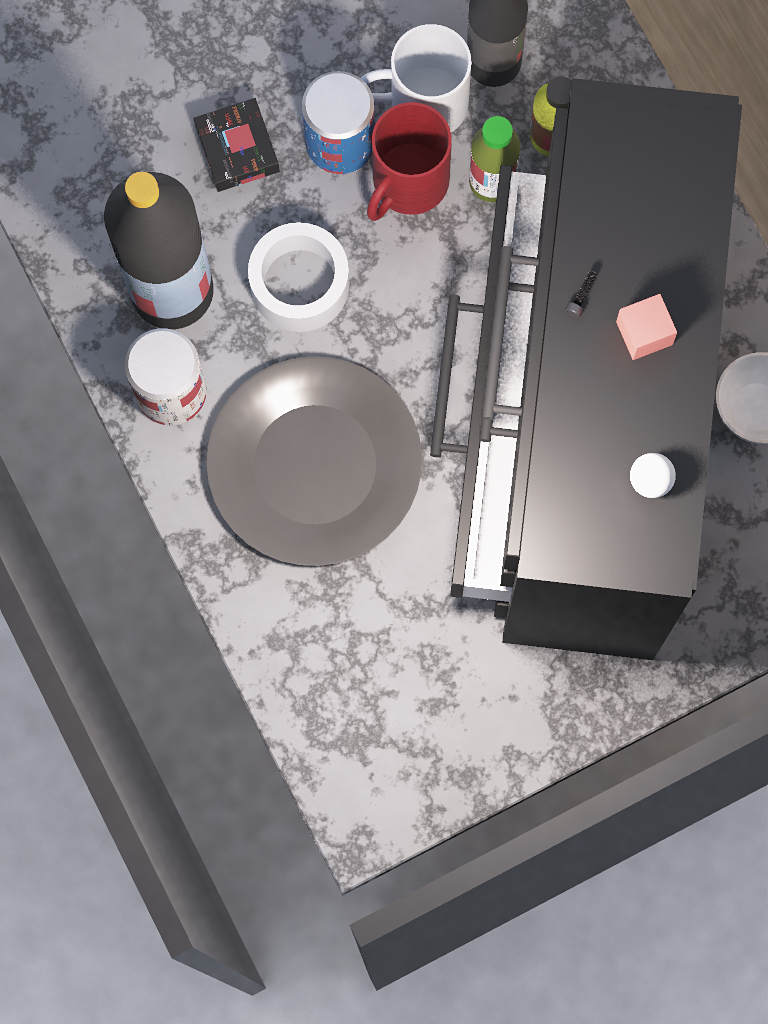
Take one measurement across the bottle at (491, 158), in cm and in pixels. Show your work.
Real size ≈ 4.8 cm
Edge pixels: (471, 157), (518, 161)
Apparent size = √((518 − 471)² + (161 − 157)²) = 47 px
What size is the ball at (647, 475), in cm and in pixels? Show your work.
Real size ≈ 3.9 cm
Edge pixels: (630, 475), (675, 475)
Apparent size = 675 − 630 = 45 px
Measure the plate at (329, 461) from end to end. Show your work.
Real size ≈ 21.9 cm
Edge pixels: (207, 461), (421, 461)
Apparent size = 421 − 207 = 214 px
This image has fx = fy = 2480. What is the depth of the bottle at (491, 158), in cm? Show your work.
Depth = focal length × real size / apparent size = 2480 × 4.8 / 47 = 253.3 cm
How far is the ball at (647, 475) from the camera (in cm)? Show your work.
Depth = focal length × real size / apparent size = 2480 × 3.9 / 45 = 214.9 cm
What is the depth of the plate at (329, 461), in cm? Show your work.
Depth = focal length × real size / apparent size = 2480 × 21.9 / 214 = 253.8 cm
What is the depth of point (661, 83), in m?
2.652
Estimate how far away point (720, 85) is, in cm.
312.2
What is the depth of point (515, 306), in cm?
249.4
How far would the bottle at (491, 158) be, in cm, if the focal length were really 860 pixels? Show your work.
Depth = focal length × real size / apparent size = 860 × 4.8 / 47 = 87.8 cm
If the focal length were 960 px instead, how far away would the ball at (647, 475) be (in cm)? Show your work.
Depth = focal length × real size / apparent size = 960 × 3.9 / 45 = 83.2 cm
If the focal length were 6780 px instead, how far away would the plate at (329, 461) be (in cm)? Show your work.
Depth = focal length × real size / apparent size = 6780 × 21.9 / 214 = 693.8 cm
